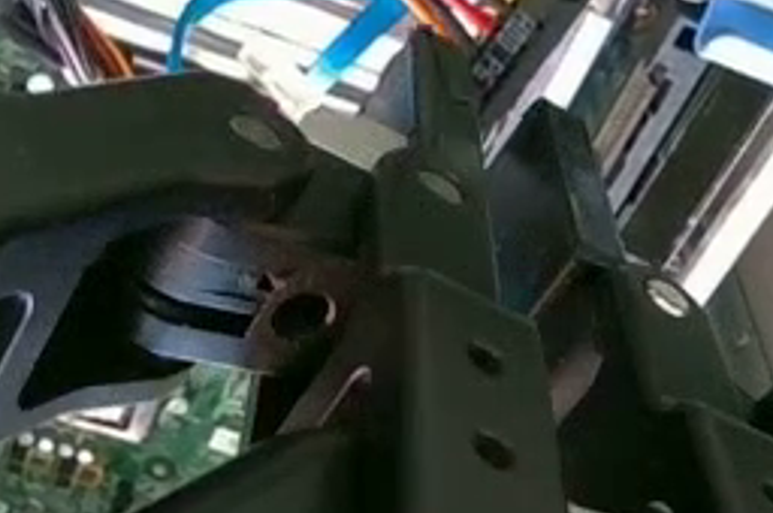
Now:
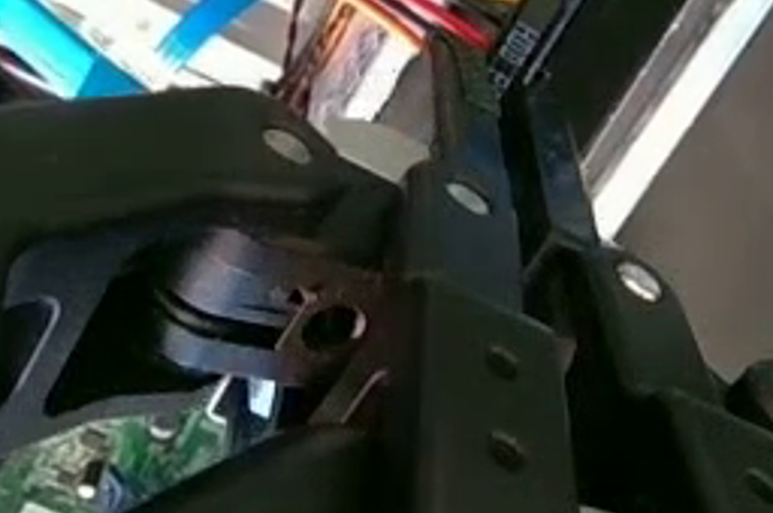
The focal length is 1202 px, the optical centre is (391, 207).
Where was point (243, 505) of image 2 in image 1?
on the gripper
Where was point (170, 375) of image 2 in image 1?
moved
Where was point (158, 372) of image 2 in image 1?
moved
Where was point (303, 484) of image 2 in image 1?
on the gripper
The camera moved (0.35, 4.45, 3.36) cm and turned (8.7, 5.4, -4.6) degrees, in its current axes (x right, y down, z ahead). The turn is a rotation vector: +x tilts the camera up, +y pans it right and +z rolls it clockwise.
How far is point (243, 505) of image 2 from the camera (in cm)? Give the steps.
Match in image 1: it moves with the camera, so can't triangulate
Depth by eye ≈ 8.2 cm
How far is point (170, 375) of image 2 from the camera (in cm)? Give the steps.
Match in image 1: it moved, so can't triangulate
Depth by eye ≈ 11.6 cm
